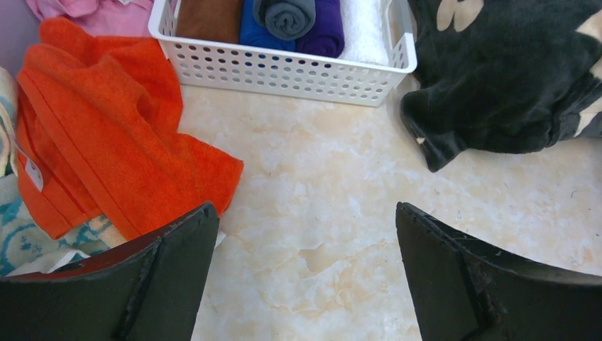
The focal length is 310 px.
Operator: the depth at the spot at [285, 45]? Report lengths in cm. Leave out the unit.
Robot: 36.4
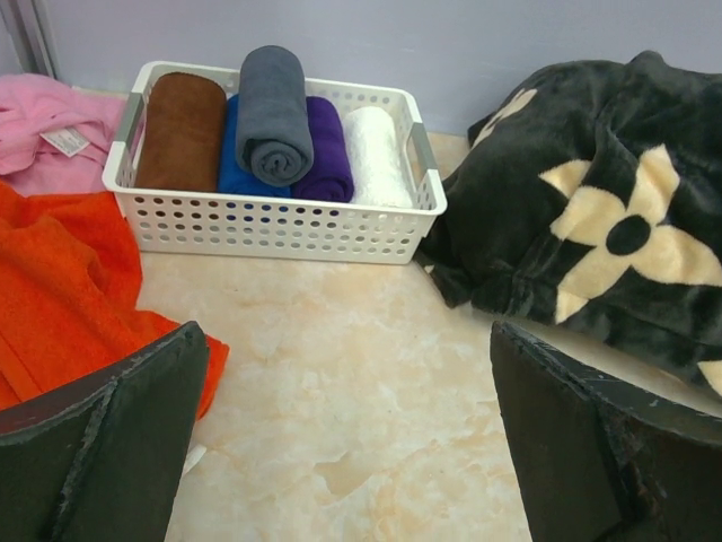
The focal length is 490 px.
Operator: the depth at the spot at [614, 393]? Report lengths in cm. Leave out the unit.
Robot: 9.1
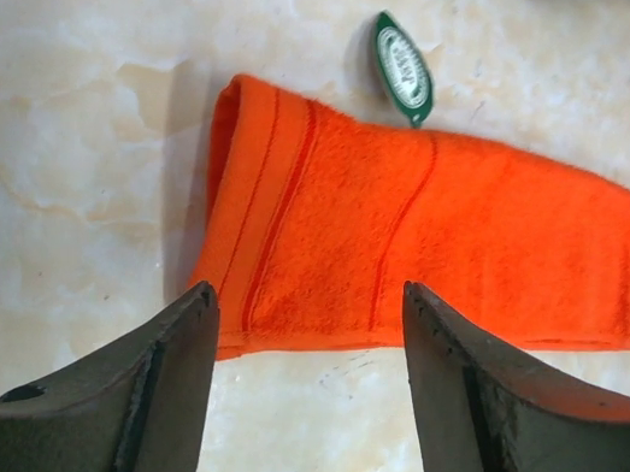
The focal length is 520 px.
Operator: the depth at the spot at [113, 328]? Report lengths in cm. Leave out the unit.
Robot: 19.8
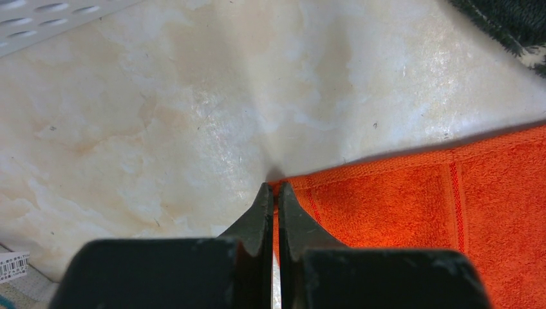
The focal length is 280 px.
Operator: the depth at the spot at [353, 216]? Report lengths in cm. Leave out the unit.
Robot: 15.2
